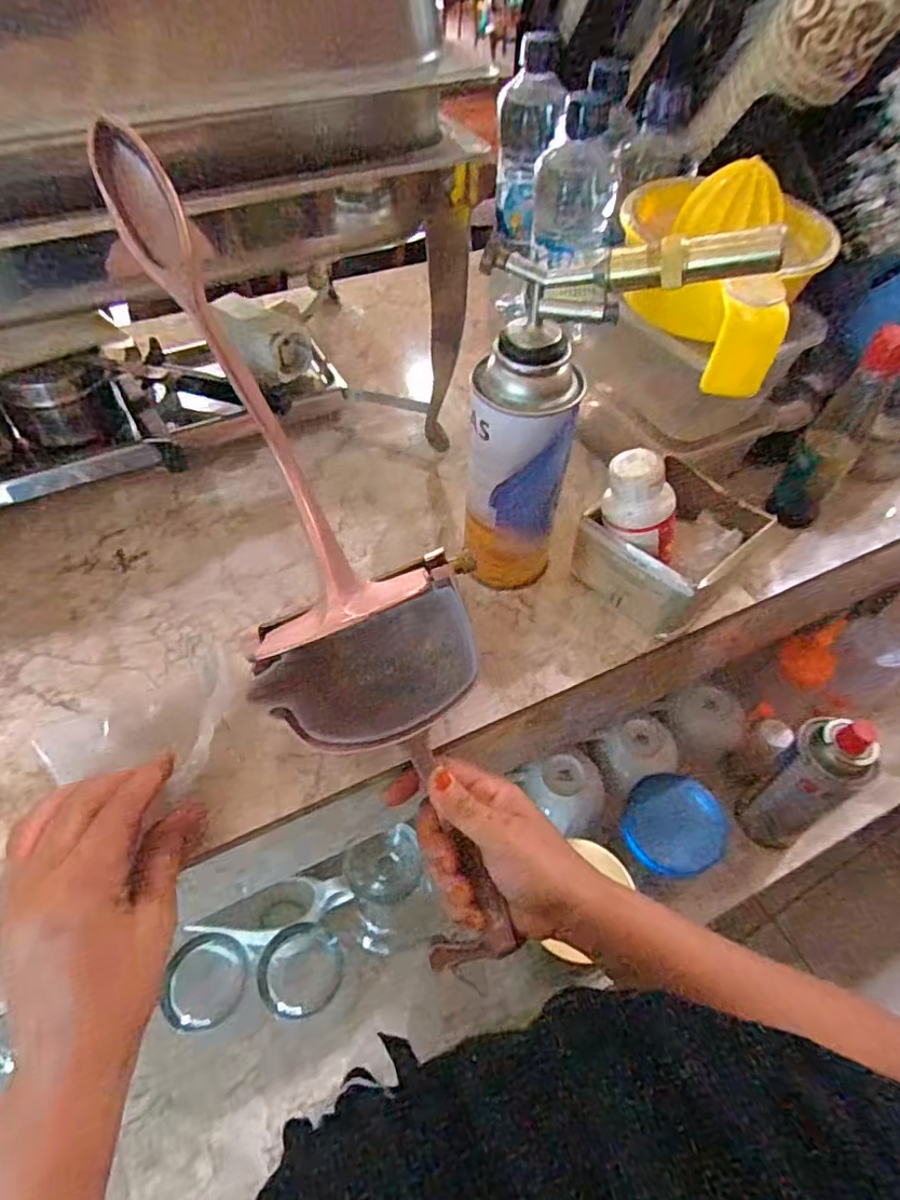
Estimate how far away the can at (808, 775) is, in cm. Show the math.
Edges: (741, 829), (872, 723)
True size ≈ 15.8 cm
Size in the image = √((872 − 741)² + (829 − 723)²) = 169 px
Focal length ≈ 630 px
Distance = focal length × true size / size in the image = 630 × 15.8 / 169 = 58.9 cm
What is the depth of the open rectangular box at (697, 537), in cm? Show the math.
Edges: (709, 479), (612, 608)
True size ≈ 11.6 cm
Size in the image = √((709 − 612)² + (608 − 479)²) = 161 px
Distance = focal length × true size / size in the image = 630 × 11.6 / 161 = 45.4 cm
